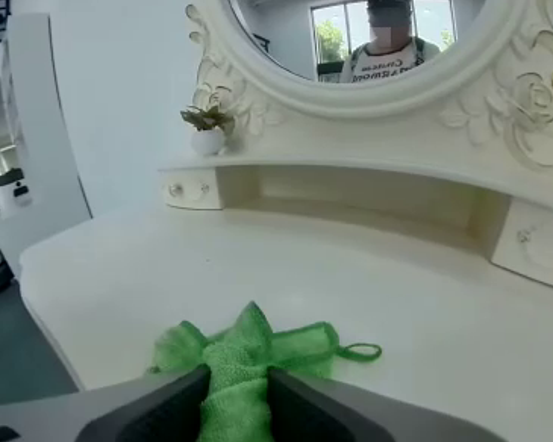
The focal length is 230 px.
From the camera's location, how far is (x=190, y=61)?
1.559ft

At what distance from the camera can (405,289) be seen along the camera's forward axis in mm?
182

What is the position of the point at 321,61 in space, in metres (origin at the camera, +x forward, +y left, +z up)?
(0.338, -0.077, 0.256)

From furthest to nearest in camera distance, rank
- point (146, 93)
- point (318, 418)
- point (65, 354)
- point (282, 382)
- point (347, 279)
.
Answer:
point (146, 93) → point (347, 279) → point (65, 354) → point (282, 382) → point (318, 418)

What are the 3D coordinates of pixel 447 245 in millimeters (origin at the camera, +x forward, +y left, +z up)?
(250, -208, -24)

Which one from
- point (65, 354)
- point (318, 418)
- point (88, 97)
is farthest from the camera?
point (88, 97)

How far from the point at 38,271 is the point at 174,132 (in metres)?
0.485

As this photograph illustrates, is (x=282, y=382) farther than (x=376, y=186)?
No

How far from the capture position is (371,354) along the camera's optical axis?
0.124m

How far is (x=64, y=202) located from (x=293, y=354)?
1583 millimetres

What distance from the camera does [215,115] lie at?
1.283 feet

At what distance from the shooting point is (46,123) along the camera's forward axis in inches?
34.72

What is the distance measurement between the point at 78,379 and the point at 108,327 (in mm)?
50

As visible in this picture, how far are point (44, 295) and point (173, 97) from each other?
555mm

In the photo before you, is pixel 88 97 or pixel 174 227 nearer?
pixel 174 227

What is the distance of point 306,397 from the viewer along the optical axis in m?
0.069

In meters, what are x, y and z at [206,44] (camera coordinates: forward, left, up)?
(0.403, 0.128, 0.365)

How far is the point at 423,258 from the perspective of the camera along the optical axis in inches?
8.96

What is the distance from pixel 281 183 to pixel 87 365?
1.314 feet

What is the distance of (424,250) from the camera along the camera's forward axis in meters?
0.242

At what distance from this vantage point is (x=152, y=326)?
0.481 feet

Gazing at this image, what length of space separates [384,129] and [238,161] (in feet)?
0.717

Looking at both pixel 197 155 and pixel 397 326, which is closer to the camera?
pixel 397 326
